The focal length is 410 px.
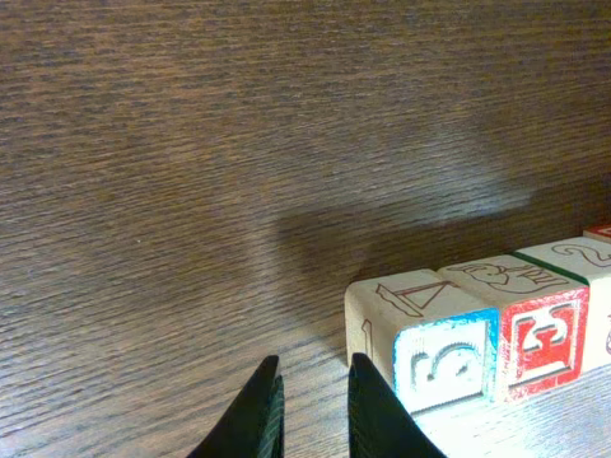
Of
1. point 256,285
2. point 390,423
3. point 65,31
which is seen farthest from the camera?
point 256,285

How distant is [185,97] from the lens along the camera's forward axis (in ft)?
0.32

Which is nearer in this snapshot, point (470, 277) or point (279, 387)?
point (279, 387)

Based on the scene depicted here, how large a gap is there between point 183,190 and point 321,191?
3.6 cm

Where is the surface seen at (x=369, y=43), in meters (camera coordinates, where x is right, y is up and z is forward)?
(0.017, 0.049, 0.108)

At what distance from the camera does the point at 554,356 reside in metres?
0.11

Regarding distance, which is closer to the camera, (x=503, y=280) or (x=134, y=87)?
(x=134, y=87)

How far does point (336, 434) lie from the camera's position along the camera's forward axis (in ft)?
0.44

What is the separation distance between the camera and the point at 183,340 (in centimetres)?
11.2

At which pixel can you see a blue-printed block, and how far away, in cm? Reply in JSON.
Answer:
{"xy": [439, 356], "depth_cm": 10.1}

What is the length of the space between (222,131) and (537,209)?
4.19 inches

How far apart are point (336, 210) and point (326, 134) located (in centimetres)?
2.1

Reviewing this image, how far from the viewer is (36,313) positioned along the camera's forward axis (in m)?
0.10

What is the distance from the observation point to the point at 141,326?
0.11m

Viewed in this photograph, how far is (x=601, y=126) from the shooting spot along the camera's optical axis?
0.14 m

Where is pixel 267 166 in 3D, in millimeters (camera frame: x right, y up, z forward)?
(-10, 16, 108)

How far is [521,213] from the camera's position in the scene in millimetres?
136

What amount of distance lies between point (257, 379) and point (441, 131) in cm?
8.6
